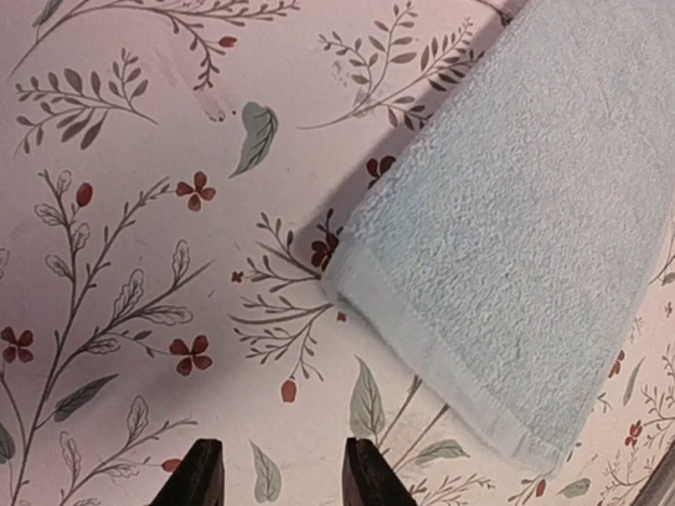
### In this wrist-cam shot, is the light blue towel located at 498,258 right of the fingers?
yes

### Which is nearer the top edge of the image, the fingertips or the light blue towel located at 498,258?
the light blue towel located at 498,258

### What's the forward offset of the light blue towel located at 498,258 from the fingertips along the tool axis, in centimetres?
7.6 cm

